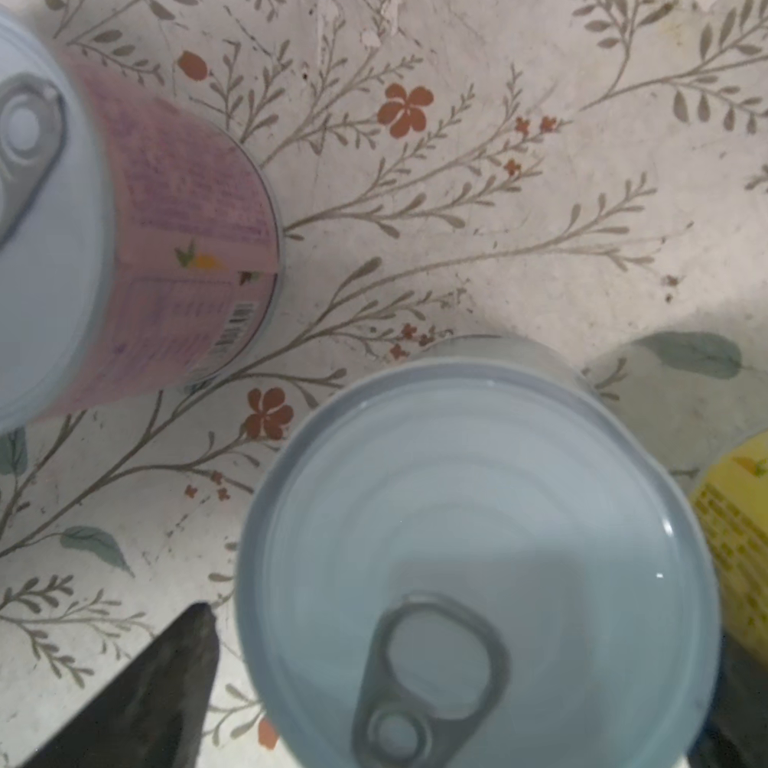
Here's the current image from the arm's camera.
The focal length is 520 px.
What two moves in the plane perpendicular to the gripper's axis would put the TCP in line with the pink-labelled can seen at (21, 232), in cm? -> 7.1 cm left; 6.3 cm up
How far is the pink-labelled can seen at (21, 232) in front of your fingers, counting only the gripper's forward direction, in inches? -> approximately 1.1 in
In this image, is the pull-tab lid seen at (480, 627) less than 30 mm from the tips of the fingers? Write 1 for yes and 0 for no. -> 1
